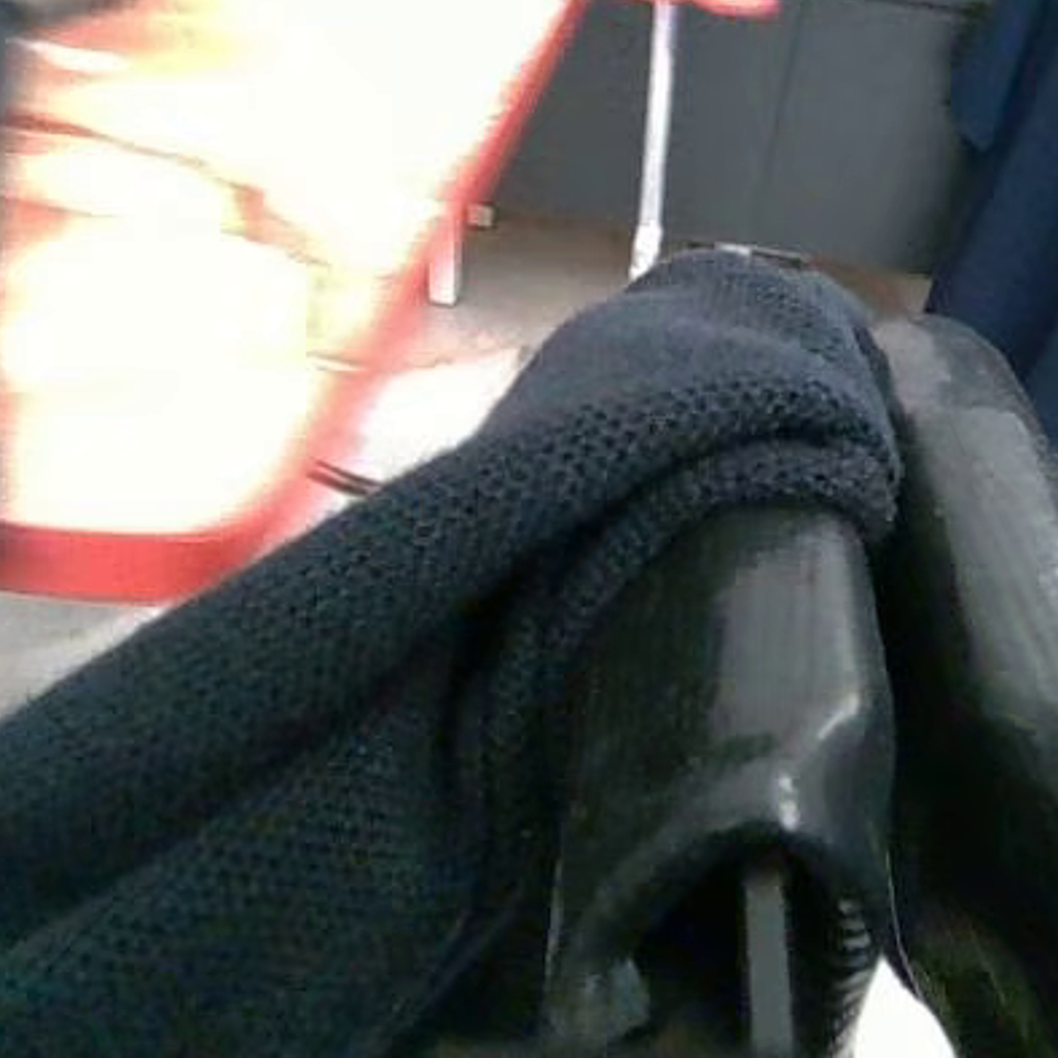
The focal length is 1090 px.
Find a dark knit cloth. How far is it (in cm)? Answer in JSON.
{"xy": [248, 841], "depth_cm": 5.9}
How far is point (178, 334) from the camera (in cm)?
22.6
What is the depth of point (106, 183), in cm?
26.1
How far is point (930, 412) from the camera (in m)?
0.074
